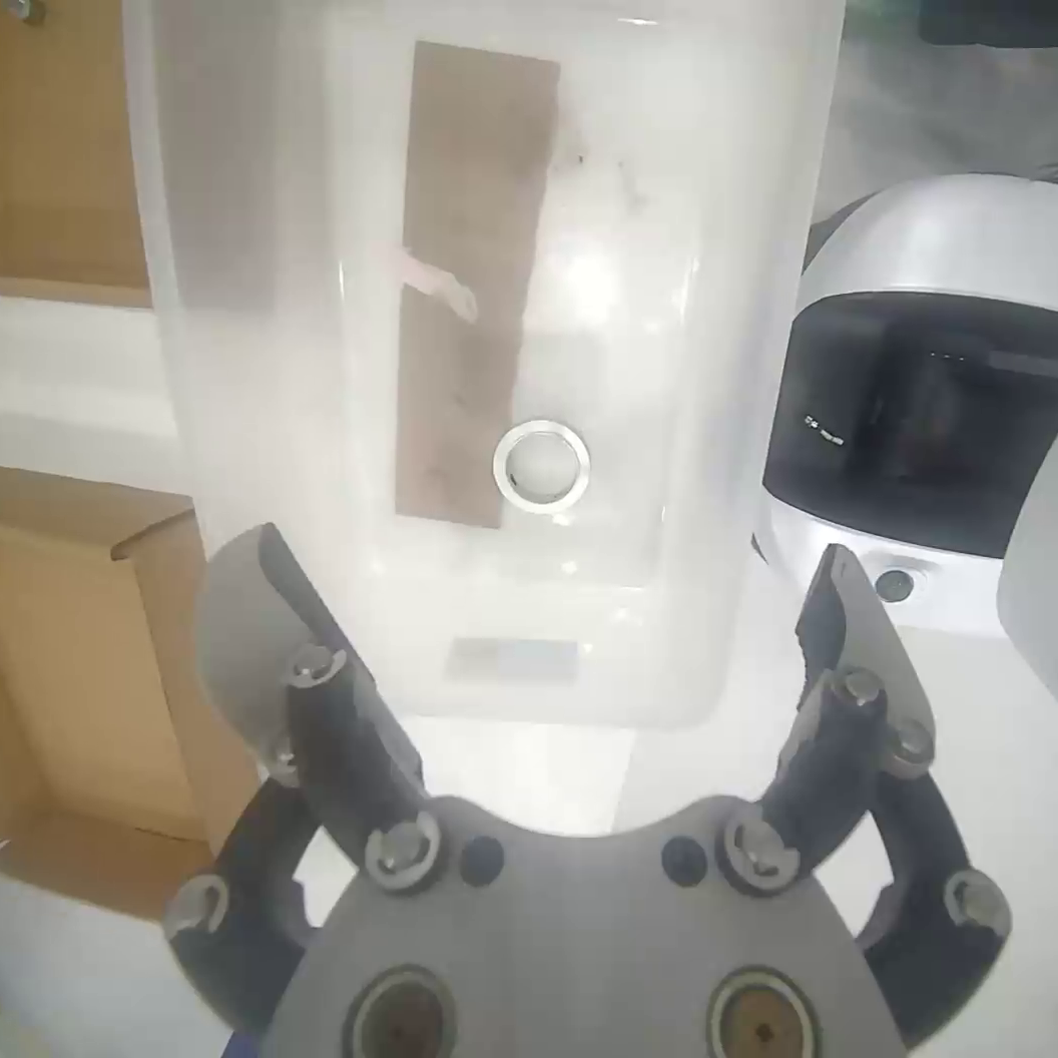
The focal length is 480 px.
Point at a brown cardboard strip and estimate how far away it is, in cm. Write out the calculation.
Location: (477, 200)
Edges: (454, 523), (488, 52)
Apparent size = sqrt((488 - 454)**2 + (523 - 52)**2) = 472 px
True size ~ 22.0 cm
Distance from the camera = focal length * true size / apparent size = 480 * 22.0 / 472 = 22.4 cm
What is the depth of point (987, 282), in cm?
53.1
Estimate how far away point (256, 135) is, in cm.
19.6
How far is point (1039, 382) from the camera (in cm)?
58.8
